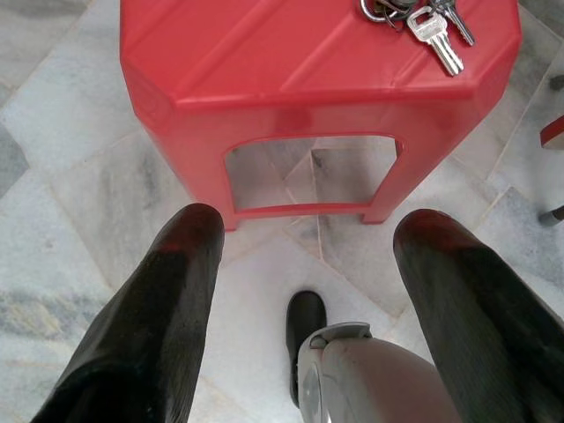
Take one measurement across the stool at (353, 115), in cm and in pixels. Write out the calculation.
Real size ≈ 24.6 cm
Edges: (137, 115), (486, 115)
Size in the image = 486 - 137 = 349 px
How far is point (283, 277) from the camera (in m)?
0.647
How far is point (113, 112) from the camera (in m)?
0.694
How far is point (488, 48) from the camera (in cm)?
22.2
